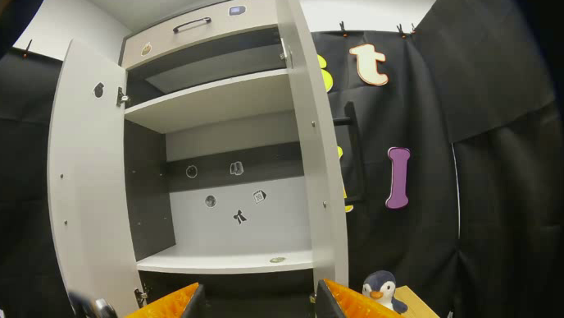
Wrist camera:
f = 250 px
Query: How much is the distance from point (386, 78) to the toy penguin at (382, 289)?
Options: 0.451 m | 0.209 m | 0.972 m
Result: 0.972 m
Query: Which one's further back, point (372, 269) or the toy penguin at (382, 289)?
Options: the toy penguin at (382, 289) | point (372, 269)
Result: point (372, 269)
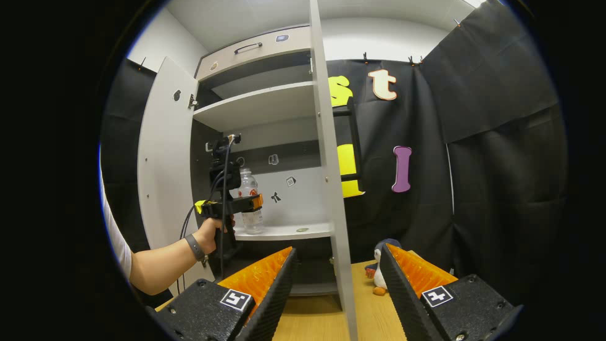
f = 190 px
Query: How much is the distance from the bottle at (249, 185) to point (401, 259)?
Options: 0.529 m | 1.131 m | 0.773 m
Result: 0.529 m
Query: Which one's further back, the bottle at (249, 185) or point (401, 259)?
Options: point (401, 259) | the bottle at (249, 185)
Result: the bottle at (249, 185)
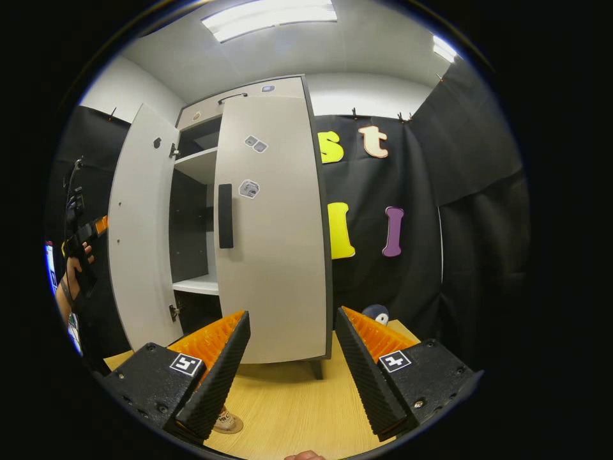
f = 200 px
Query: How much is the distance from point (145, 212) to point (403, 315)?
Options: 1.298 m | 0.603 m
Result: 1.298 m
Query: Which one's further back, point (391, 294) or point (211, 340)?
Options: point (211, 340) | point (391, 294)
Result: point (391, 294)
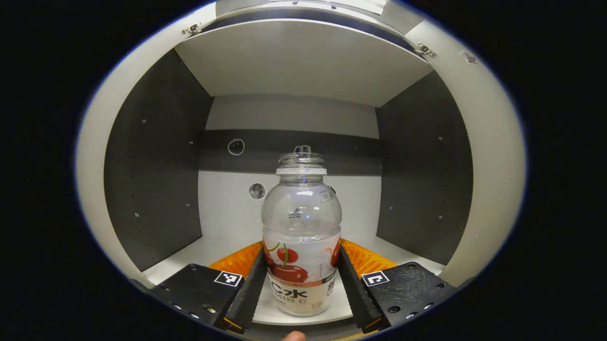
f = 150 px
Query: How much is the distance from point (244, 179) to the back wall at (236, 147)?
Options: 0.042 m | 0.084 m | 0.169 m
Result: 0.084 m
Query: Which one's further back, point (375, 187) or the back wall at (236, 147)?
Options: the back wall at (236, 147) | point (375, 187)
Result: point (375, 187)
